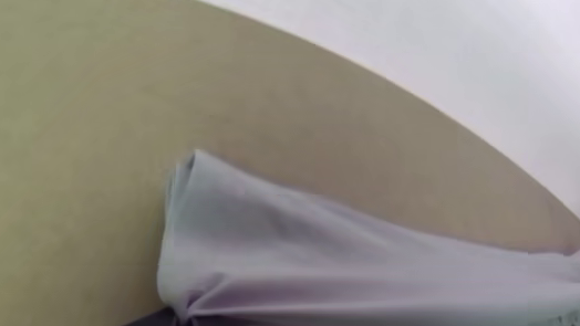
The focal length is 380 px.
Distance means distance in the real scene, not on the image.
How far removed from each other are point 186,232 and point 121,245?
0.03 meters

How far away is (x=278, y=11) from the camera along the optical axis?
34.3 cm

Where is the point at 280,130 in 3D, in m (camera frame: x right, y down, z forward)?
(-0.006, -0.020, 0.244)

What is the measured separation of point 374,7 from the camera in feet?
1.15

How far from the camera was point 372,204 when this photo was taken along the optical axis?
24.9 centimetres

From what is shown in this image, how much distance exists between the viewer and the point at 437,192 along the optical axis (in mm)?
309

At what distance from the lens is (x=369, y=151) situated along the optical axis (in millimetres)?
285

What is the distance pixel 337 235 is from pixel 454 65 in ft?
1.02

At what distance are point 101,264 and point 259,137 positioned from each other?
12.3 centimetres

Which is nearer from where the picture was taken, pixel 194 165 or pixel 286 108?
pixel 194 165

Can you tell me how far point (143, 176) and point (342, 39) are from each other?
273 millimetres

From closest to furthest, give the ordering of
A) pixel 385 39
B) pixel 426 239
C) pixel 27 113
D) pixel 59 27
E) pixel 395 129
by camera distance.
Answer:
pixel 27 113 → pixel 59 27 → pixel 426 239 → pixel 395 129 → pixel 385 39

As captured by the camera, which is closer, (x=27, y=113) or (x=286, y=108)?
(x=27, y=113)

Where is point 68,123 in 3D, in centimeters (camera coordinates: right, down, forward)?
(-10.8, -2.3, 16.7)

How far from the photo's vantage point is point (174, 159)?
0.19 meters

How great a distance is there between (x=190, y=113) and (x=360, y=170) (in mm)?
121

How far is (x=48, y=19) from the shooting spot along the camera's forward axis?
206mm

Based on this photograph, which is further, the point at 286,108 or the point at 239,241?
the point at 286,108

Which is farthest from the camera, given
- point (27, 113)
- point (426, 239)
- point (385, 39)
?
point (385, 39)

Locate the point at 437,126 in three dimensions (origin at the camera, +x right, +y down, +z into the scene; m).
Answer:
(0.162, -0.043, 0.393)

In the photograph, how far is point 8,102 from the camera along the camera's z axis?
15.5cm

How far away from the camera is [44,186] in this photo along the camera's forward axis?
0.14m
